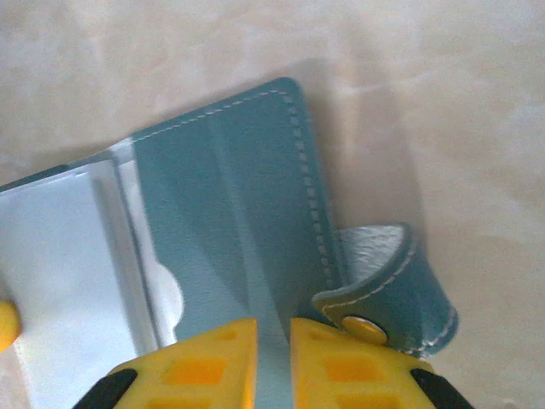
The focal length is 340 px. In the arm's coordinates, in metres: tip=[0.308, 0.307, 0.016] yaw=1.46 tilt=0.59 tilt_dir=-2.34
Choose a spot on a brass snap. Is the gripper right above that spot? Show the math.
Brass snap: at (364, 330)
Spot straight below the gripper: (274, 334)
Gap right in the image ≈ 0.025 m
Gap up in the image ≈ 0.009 m
Image right, in the arm's axes = (cos(yaw), sin(yaw)) = (cos(1.46), sin(1.46)) = (0.111, 0.994)
Image up, in the arm's axes = (-sin(yaw), cos(yaw)) = (-0.994, 0.111)
Move = gap right × image right + gap up × image up = 0.025 × (0.111, 0.994) + 0.009 × (-0.994, 0.111) = (-0.006, 0.026) m
New position = tip + move = (0.308, 0.307) + (-0.006, 0.026) = (0.302, 0.333) m
Length of the move = √((-0.006)² + 0.026²) = 0.027 m
Lined up (within 0.02 m)? 0.027 ≥ 0.02, so no
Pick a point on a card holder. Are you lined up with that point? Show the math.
Card holder: at (239, 196)
Spot straight below the gripper: (274, 334)
Gap right in the image ≈ -0.009 m
Gap up in the image ≈ 0.038 m
Image right, in the arm's axes = (cos(yaw), sin(yaw)) = (cos(1.46), sin(1.46)) = (0.111, 0.994)
Image up, in the arm's axes = (-sin(yaw), cos(yaw)) = (-0.994, 0.111)
Move = gap right × image right + gap up × image up = -0.009 × (0.111, 0.994) + 0.038 × (-0.994, 0.111) = (-0.039, -0.005) m
New position = tip + move = (0.308, 0.307) + (-0.039, -0.005) = (0.269, 0.302) m
Length of the move = √((-0.039)² + (-0.005)²) = 0.039 m
Lined up (within 0.02 m)? 0.039 ≥ 0.02, so no
